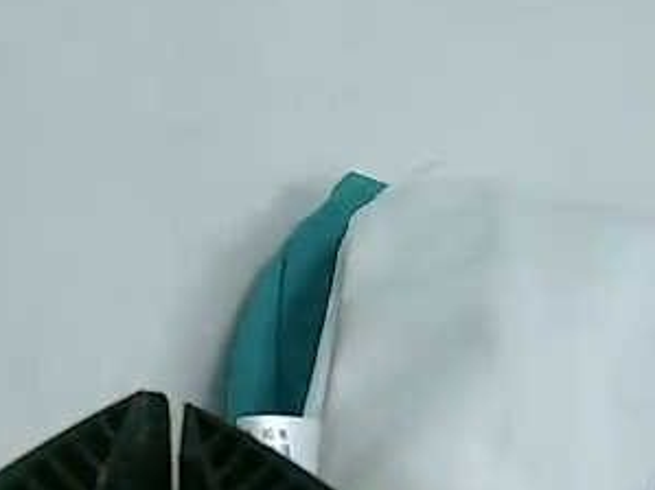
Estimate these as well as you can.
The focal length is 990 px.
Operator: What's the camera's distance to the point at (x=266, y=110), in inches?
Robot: About 11.0 in.
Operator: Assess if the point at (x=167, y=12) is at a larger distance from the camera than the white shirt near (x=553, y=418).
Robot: Yes.
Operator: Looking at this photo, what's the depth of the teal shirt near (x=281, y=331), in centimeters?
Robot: About 22.8 cm.
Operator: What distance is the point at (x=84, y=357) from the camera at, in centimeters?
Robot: About 22.5 cm.
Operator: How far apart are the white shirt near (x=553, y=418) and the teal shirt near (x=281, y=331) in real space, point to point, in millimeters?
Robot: About 63 mm.
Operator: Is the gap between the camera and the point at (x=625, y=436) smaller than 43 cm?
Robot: Yes.
